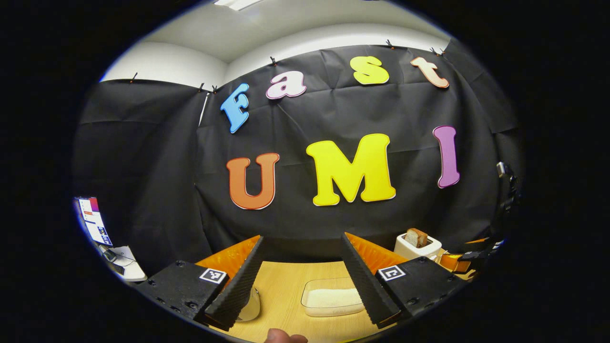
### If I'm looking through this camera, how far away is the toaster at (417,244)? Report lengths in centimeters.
Approximately 36.1 centimetres.

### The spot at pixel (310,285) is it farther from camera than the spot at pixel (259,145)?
No.

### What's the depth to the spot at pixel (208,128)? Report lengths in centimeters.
Approximately 84.7 centimetres.

